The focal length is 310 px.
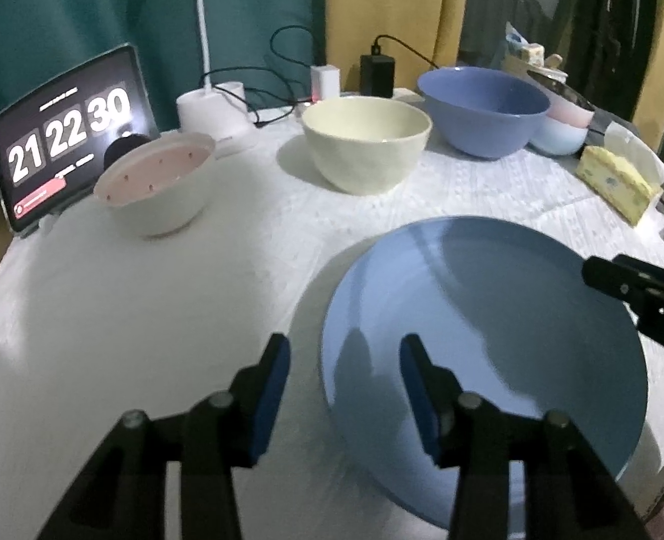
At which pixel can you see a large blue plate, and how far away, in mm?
(484,343), 161 mm

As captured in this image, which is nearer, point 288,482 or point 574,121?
point 288,482

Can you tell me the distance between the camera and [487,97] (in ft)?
1.097

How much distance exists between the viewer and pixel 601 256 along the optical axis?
0.214 meters

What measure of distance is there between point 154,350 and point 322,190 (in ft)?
0.656

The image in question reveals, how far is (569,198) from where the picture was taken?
0.898ft

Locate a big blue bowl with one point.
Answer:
(484,109)

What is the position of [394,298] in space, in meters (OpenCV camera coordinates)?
(0.036, 0.017, 0.176)

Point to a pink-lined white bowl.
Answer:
(157, 183)

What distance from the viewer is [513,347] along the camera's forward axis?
15.3 cm

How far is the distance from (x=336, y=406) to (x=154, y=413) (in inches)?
4.54

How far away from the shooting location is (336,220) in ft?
0.824

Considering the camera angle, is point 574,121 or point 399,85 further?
point 399,85

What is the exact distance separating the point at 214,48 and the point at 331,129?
220 mm

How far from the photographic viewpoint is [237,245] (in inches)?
9.22

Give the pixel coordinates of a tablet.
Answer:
(69, 133)

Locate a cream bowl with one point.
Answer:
(367, 143)

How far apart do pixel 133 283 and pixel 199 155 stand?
0.137m

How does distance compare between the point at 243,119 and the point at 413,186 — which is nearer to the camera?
the point at 413,186

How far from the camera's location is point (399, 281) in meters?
0.181

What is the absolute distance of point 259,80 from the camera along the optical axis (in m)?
0.379

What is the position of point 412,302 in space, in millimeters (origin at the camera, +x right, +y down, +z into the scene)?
(48, 19, 178)
